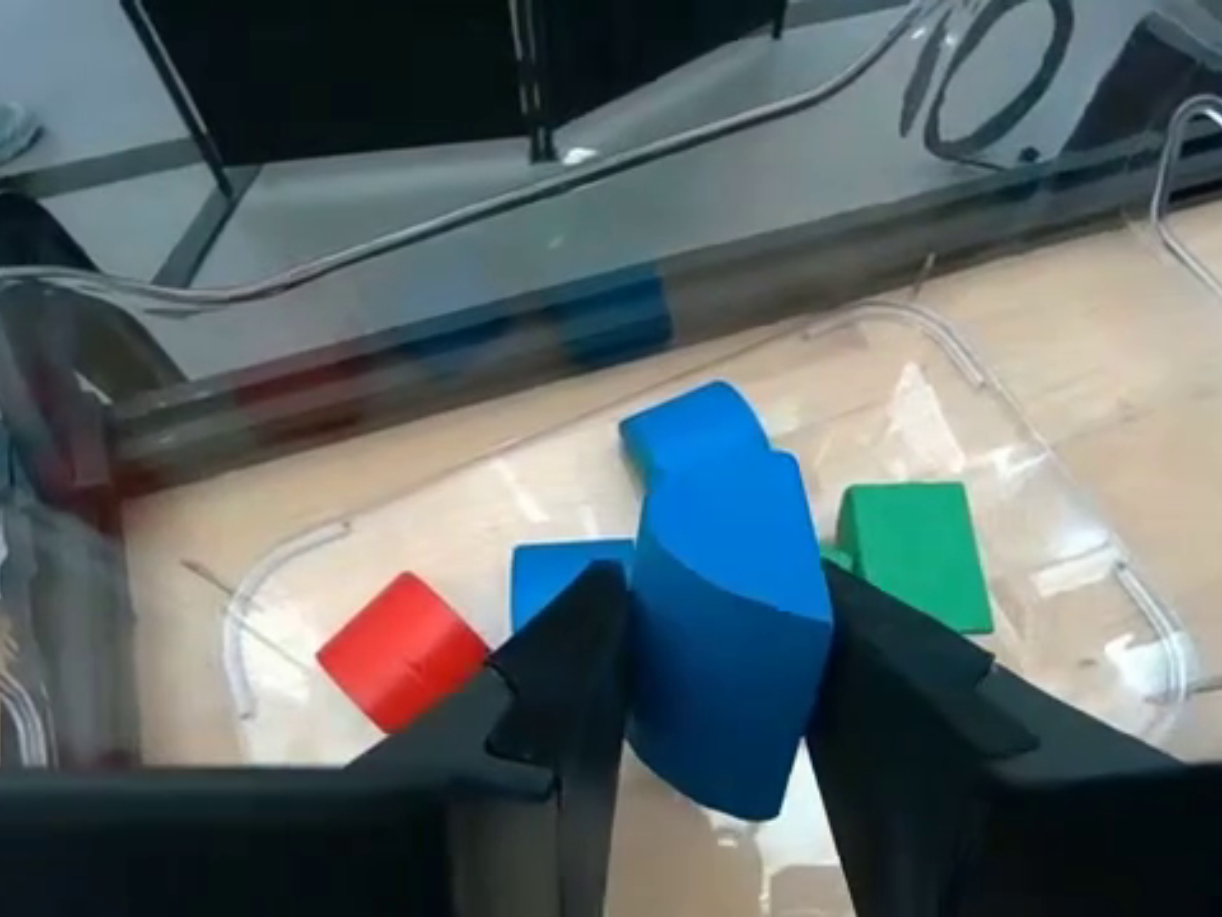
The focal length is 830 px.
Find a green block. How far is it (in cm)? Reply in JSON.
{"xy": [907, 536], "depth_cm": 20.4}
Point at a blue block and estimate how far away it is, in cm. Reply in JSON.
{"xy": [731, 594], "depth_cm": 8.5}
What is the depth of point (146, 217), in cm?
135.4
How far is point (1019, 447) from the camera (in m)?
0.242
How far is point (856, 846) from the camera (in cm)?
8.2
